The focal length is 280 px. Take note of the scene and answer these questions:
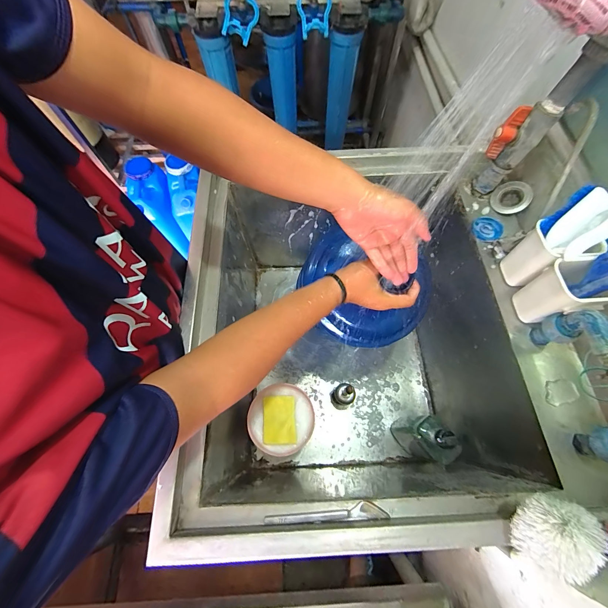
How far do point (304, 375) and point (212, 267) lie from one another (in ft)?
1.435

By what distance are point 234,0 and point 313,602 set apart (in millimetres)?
1612

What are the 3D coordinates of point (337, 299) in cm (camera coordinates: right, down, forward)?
(4.9, -0.7, 40.6)

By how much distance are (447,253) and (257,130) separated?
22.16 inches

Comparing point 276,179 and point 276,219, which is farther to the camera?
point 276,219

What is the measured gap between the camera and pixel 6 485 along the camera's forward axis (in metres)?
0.145

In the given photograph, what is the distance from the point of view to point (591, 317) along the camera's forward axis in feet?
1.243

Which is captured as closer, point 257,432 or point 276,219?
point 257,432

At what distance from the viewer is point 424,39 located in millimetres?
1022

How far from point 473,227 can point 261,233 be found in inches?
20.33

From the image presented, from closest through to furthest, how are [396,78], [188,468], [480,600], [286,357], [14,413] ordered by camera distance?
[14,413] → [188,468] → [480,600] → [286,357] → [396,78]

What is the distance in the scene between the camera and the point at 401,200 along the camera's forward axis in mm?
325

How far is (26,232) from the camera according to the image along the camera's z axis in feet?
0.587

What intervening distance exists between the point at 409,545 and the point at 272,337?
1.014 feet

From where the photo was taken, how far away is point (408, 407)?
782 millimetres

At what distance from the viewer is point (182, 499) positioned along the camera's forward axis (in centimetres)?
38.8

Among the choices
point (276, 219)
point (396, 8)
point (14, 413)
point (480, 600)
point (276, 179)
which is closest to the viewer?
point (14, 413)

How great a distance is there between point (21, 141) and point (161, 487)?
394mm

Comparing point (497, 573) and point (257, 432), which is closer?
point (497, 573)

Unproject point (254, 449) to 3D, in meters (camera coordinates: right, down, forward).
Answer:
(-0.131, 0.388, 0.748)

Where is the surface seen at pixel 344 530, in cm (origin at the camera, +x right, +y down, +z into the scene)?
(5.1, 28.7, 35.6)

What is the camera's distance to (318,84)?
151.7cm

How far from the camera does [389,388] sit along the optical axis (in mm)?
806
